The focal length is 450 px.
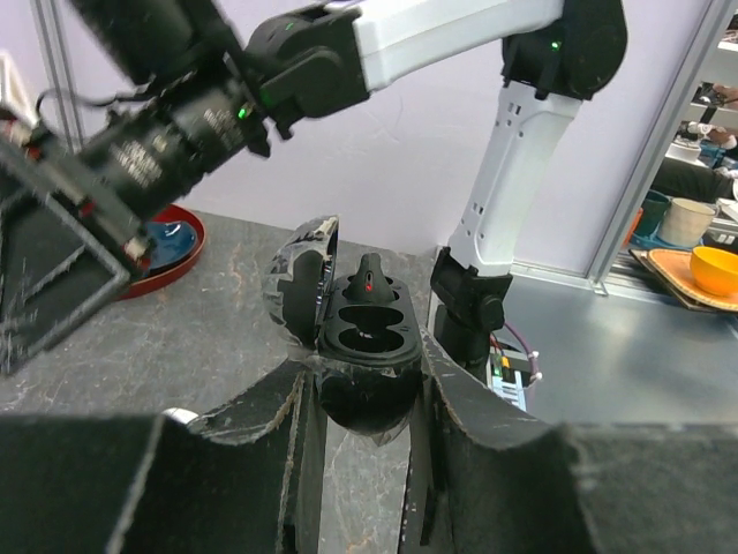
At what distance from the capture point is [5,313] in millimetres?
222

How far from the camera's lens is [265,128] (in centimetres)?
30.6

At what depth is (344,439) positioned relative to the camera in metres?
0.469

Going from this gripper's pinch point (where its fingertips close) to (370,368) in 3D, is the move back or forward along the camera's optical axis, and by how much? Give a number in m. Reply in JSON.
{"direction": "back", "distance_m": 0.048}

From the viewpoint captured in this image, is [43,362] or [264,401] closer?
[264,401]

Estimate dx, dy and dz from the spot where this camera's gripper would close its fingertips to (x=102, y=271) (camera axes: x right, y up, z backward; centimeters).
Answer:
(-14.1, 2.2, -8.3)

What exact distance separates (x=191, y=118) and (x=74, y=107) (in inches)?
29.33

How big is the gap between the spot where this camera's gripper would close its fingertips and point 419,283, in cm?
60.0

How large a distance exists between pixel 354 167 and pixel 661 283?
0.609 metres

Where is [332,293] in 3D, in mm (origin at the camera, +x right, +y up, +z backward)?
(-13, -4, -135)

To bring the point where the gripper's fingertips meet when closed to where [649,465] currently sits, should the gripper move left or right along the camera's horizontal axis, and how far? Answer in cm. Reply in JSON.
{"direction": "right", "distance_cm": 2.1}

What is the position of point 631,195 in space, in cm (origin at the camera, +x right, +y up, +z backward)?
(42.0, 13.7, -73.6)

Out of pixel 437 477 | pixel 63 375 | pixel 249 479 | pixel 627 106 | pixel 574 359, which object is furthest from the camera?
pixel 627 106

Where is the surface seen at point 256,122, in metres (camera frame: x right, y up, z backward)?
(-0.078, 0.102, -0.296)

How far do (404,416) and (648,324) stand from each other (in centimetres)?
76.6

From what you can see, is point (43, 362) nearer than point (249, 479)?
No

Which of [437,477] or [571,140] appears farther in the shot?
[571,140]

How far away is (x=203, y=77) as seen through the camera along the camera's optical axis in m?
0.277

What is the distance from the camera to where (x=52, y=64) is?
784 mm

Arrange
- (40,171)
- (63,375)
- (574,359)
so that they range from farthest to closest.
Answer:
(574,359) > (63,375) > (40,171)

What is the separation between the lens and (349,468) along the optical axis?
44.1cm

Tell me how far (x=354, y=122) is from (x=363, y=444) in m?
0.529

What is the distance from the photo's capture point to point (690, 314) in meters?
0.782

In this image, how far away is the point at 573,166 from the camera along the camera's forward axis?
2.432 feet

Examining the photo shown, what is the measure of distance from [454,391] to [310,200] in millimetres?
785

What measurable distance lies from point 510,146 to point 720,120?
582 millimetres

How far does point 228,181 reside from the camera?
0.853 m
